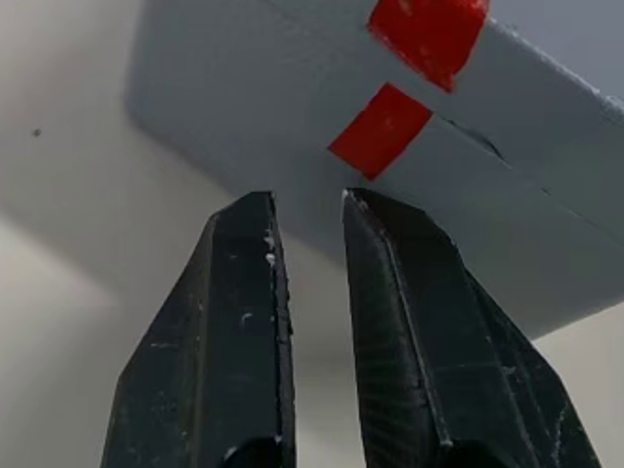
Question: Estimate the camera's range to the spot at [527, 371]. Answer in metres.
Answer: 0.07 metres

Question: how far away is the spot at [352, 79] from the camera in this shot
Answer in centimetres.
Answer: 9 centimetres

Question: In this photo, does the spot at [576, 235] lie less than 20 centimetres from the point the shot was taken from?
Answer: yes

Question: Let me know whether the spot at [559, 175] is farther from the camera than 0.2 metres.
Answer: no

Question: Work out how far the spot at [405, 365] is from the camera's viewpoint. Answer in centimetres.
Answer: 7 centimetres

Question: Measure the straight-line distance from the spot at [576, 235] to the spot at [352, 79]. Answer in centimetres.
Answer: 3 centimetres

